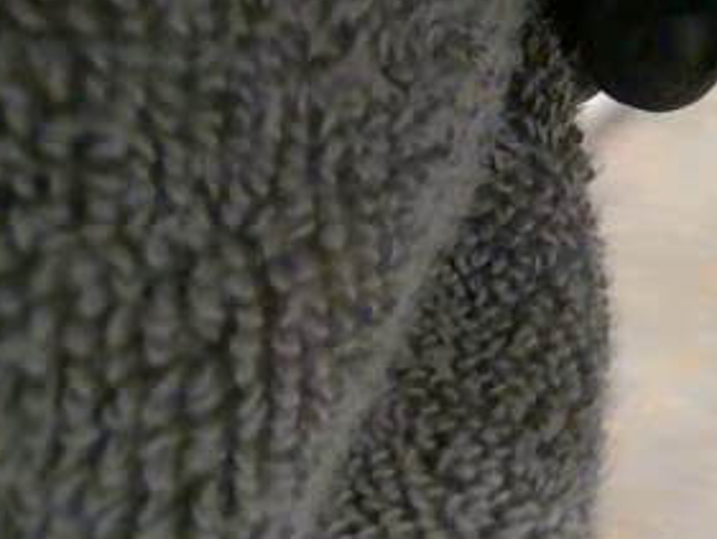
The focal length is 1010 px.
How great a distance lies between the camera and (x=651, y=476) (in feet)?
2.207

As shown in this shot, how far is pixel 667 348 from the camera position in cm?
71.9

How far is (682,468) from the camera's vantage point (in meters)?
0.664

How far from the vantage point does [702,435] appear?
0.667 meters

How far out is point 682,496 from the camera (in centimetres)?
65.3
